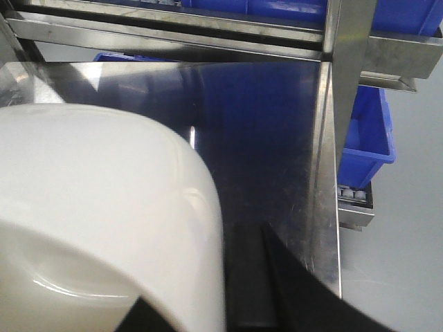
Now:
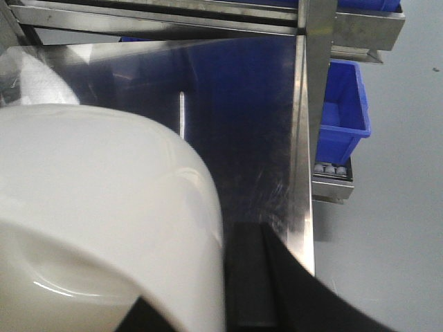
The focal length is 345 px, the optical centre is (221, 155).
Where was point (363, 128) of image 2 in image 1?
[387, 153]
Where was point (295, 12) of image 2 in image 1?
[321, 33]
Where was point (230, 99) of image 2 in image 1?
[245, 137]
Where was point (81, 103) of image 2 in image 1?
hidden
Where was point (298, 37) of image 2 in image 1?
[323, 63]
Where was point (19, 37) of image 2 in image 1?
[18, 52]
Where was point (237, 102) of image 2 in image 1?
[252, 140]
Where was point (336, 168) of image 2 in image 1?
[354, 192]
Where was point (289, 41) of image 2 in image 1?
[313, 67]
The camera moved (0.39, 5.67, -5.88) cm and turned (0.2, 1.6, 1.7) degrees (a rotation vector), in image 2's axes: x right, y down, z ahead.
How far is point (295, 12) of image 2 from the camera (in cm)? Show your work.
Same point in image 1: (321, 33)
Lens distortion: small
Without the rotation = (321, 33) rotated by (-0.2, -1.6, -1.7) degrees = (307, 33)
Disparity in y = 33 - 12 = 21 px
Pixels from centre = 33 - 155 = -122 px
Depth = (focal length * move down - pixels from centre * move ahead) / disparity = (345 * 5.67 - (-122) * (-5.88)) / 21 = (1956.15 - 717.36) / 21 = 1238.79 / 21 = 59.0 cm
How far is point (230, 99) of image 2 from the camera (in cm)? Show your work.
Same point in image 1: (245, 137)
Lens distortion: small
Without the rotation = (245, 137) rotated by (-0.2, -1.6, -1.7) degrees = (235, 138)
Disparity in y = 138 - 99 = 39 px
Pixels from centre = 138 - 155 = -17 px
Depth = (focal length * move down - pixels from centre * move ahead) / disparity = (345 * 5.67 - (-17) * (-5.88)) / 39 = (1956.15 - 99.96) / 39 = 1856.19 / 39 = 47.6 cm
